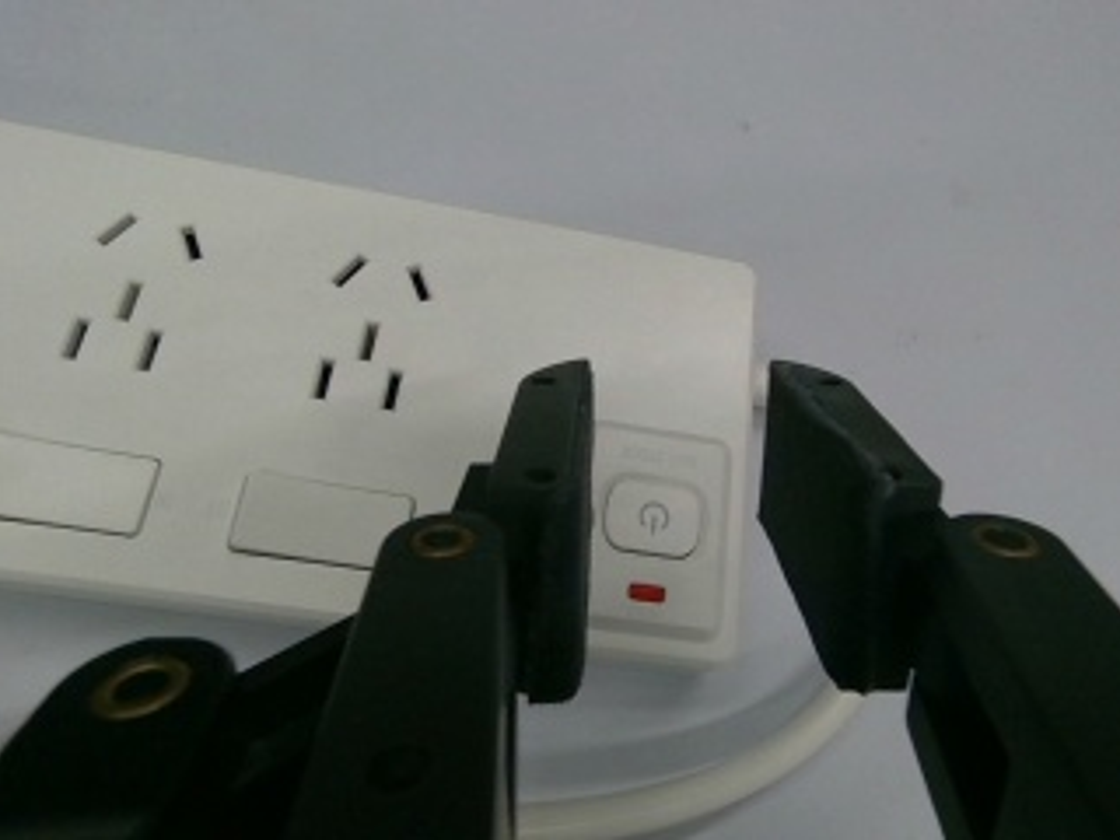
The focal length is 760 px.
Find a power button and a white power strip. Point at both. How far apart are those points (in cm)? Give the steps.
Power button: at (649, 523), depth ≈ 14.0 cm
White power strip: at (239, 369), depth ≈ 14.0 cm
Difference in the image plane ≈ 8.1 cm
Depth difference = 14.0 - 14.0 = 0.0 cm
Straight-line distance = sqrt(difference in the image plane^2 + depth difference^2) = sqrt(8.1^2 + 0.0^2) = 8.1 cm
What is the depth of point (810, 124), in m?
0.215
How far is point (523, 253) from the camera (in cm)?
15.8
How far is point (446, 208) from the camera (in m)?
0.158
